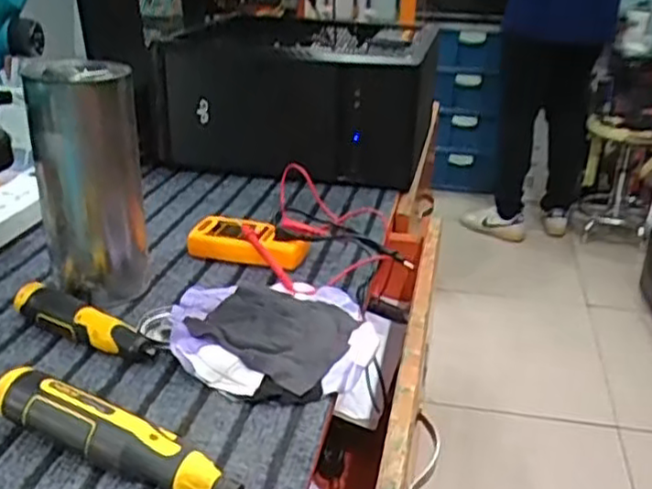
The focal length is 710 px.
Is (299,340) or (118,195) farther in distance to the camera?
(118,195)

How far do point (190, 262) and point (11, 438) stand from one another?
283 mm

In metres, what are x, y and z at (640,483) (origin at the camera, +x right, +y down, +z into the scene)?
(0.671, 0.511, 1.484)

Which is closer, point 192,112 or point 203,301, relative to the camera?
point 203,301

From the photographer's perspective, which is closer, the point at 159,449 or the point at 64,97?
the point at 159,449

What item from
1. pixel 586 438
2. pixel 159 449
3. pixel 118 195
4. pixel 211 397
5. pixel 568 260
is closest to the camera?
pixel 159 449

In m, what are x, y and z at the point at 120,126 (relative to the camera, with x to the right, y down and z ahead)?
(-0.178, -0.102, 0.617)

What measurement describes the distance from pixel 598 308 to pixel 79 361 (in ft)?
6.236

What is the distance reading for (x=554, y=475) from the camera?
1.505m

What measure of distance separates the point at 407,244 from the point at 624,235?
2.066 metres

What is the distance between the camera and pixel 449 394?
1713 millimetres

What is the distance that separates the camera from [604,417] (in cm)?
166.6

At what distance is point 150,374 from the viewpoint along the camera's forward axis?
545 millimetres

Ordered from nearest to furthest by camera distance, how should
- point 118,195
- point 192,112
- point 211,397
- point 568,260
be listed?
1. point 211,397
2. point 118,195
3. point 192,112
4. point 568,260

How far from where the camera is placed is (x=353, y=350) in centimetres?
56.5

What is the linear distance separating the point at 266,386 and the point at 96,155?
0.853ft

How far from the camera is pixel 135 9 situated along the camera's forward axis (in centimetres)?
105.2

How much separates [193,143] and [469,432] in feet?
3.108

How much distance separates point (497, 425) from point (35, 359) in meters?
1.289

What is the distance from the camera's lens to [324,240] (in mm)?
734

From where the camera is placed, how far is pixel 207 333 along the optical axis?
1.795 ft

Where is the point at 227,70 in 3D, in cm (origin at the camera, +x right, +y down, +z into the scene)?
(-13.9, -24.5, 100.3)

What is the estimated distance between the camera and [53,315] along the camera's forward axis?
0.586 meters
